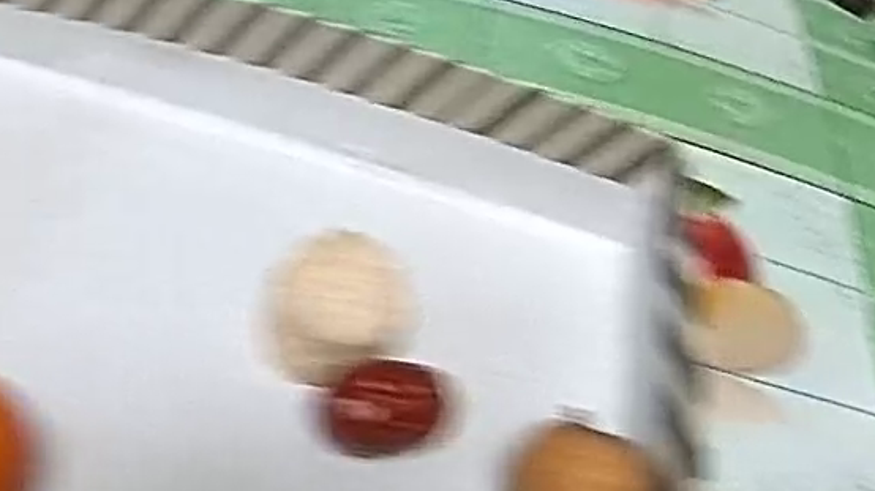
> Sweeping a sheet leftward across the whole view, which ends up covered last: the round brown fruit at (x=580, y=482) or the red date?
the red date
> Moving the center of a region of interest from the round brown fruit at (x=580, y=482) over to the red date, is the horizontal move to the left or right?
left
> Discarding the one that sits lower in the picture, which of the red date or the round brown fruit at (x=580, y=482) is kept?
the red date
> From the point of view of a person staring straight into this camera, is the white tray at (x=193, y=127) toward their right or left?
right
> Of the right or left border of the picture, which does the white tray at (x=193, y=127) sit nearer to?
left
